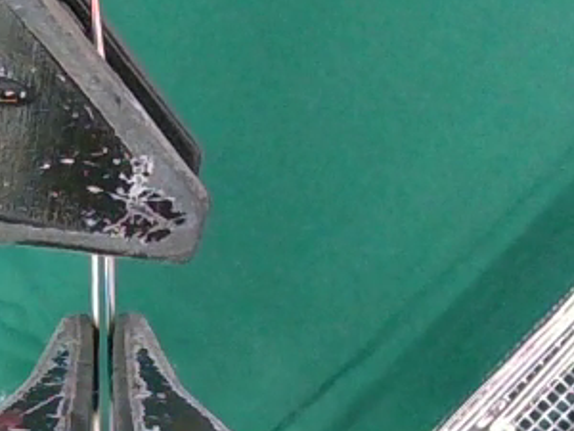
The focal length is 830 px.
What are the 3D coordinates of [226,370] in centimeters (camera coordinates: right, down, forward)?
(-2.7, 6.6, 35.7)

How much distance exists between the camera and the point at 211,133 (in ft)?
1.26

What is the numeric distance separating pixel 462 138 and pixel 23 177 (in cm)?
28.7

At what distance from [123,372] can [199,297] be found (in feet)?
0.84

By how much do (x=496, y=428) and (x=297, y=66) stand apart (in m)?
0.18

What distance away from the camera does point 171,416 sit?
9.4 cm

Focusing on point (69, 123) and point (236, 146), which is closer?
point (69, 123)

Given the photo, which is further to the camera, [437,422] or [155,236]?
[437,422]

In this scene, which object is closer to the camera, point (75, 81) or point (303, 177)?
point (75, 81)

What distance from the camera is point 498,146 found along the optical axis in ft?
1.25

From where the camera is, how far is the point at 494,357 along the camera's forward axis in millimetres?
359

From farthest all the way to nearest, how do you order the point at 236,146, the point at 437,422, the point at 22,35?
the point at 236,146, the point at 437,422, the point at 22,35

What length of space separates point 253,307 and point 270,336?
1.4cm

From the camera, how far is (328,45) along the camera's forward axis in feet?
1.29

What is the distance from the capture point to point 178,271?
367mm

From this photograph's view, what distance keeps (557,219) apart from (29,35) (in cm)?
30.2

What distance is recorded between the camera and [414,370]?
1.173 ft

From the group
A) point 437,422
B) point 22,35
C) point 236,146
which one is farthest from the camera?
point 236,146

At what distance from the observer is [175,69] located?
0.39 metres

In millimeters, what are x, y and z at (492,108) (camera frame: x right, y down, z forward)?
(88, -47, 386)

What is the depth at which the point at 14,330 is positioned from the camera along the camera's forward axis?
1.181ft

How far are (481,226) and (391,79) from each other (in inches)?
3.02

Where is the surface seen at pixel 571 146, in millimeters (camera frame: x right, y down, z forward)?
(118, -29, 381)
